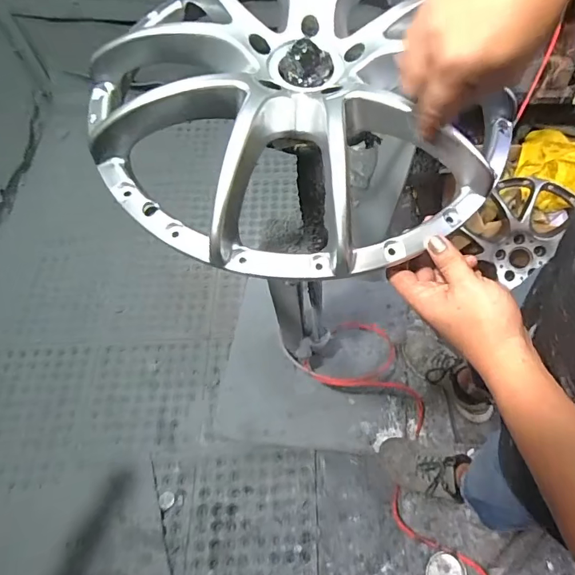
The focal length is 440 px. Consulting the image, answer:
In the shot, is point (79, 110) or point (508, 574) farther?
point (79, 110)

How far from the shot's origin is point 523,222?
120.4cm

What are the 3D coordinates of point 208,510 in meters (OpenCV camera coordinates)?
(-0.184, 0.555, 1.179)

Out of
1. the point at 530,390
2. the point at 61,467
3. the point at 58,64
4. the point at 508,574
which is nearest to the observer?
the point at 530,390

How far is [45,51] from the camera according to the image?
1655 millimetres

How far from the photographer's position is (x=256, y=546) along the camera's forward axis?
44.59 inches

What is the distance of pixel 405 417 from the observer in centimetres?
121.6

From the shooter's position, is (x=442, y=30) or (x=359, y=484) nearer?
(x=442, y=30)

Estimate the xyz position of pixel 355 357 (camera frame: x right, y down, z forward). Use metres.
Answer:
(0.211, 0.205, 1.304)

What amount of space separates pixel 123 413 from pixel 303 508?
553 mm

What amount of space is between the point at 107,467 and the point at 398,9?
1237mm

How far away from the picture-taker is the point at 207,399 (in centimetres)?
131.6

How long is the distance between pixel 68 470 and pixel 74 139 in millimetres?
1447

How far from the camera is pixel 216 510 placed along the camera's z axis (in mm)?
1177

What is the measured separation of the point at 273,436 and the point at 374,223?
31.53 inches

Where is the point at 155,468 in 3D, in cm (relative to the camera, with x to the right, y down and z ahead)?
(-32.8, 46.5, 123.5)

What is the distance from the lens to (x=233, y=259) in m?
0.384

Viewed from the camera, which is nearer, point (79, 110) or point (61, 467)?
point (61, 467)

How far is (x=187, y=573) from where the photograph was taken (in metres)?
1.134

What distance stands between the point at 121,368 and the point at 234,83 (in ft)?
3.724

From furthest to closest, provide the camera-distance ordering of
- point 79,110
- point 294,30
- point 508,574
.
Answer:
point 79,110
point 508,574
point 294,30

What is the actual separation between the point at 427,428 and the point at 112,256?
3.578ft

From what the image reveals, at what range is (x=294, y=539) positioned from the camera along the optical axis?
44.45 inches
